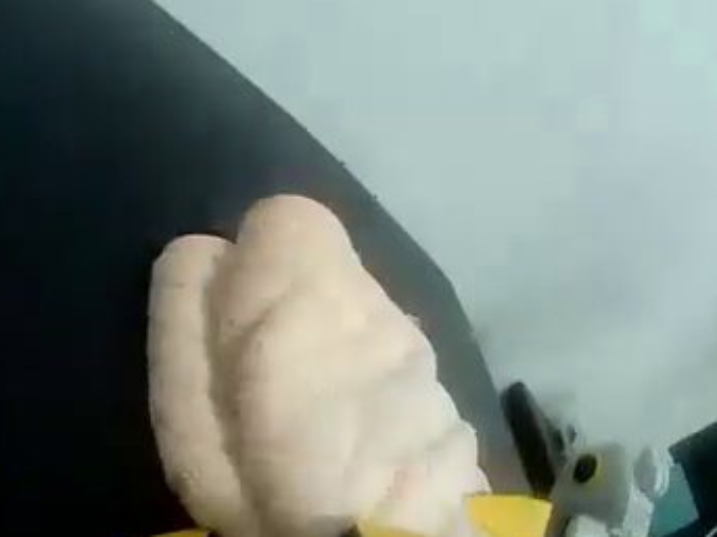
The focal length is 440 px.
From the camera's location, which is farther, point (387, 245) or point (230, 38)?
point (387, 245)

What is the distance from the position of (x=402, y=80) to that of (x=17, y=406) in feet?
1.570

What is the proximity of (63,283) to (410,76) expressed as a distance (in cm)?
44.4

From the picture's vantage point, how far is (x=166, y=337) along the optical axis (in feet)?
0.421

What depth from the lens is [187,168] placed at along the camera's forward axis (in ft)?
0.667

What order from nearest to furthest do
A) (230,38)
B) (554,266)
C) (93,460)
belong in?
(93,460) < (230,38) < (554,266)

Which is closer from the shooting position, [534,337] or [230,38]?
[230,38]

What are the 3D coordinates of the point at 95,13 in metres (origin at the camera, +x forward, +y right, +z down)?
(0.207, -0.152, -0.168)

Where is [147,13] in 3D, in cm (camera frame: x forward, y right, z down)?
(27.8, -15.2, -20.9)

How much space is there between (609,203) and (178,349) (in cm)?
80.6

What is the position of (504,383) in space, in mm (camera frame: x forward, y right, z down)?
(1299, 466, 340)

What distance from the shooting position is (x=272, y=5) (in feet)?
1.202

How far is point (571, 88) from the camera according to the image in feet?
1.687

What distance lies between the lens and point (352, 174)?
1.835 ft

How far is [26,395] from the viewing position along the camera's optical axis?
84 mm

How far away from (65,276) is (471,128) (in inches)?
20.59

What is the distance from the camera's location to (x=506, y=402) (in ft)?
4.334

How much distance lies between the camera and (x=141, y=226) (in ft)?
0.503

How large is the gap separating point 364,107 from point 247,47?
0.494 feet

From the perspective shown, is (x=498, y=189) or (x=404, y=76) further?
(x=498, y=189)

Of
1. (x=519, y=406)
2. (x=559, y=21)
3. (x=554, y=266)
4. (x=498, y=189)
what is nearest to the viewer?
(x=559, y=21)

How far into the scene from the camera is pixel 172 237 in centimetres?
16.7

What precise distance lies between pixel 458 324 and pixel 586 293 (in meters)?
0.500
